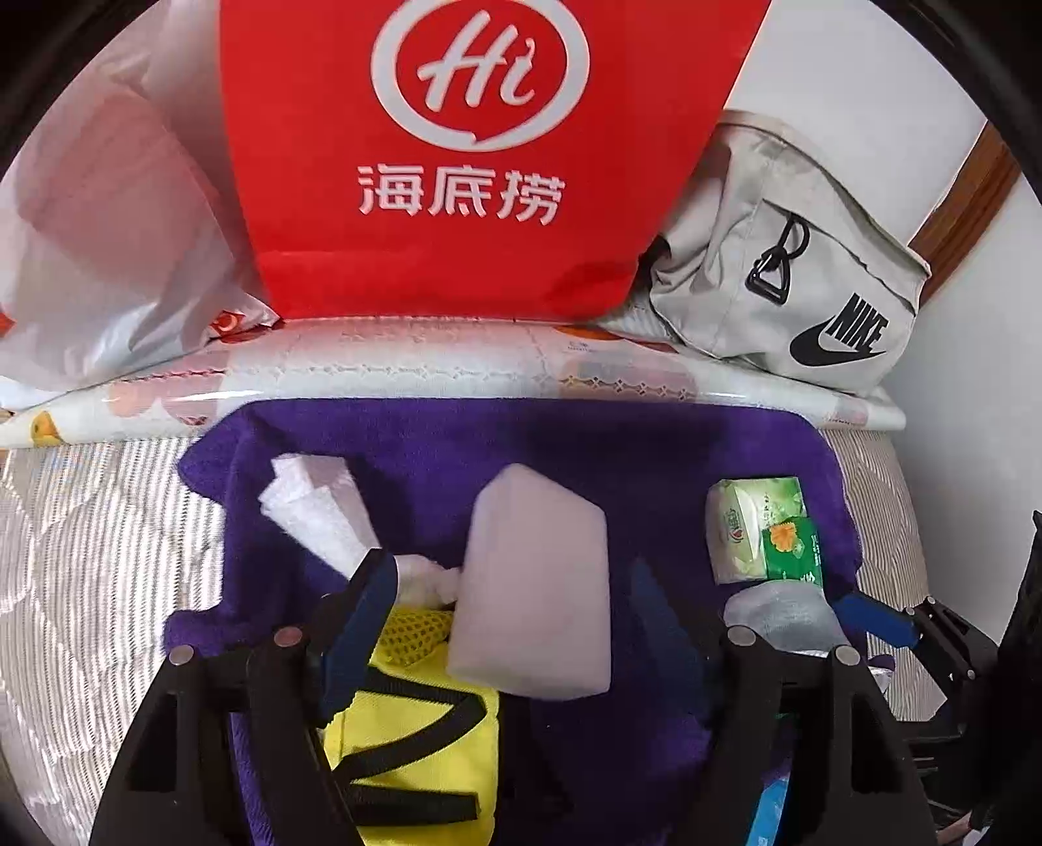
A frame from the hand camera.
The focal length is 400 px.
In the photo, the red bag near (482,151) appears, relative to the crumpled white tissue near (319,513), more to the right.
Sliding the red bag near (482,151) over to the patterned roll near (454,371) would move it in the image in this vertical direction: down.
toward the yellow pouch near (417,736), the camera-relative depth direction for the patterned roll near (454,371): closer
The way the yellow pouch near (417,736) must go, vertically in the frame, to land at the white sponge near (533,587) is up.
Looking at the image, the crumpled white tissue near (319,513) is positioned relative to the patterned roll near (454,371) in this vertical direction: down.
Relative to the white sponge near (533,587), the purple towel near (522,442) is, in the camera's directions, 0.2 centimetres to the left, 5.0 centimetres up and 5.5 centimetres forward.
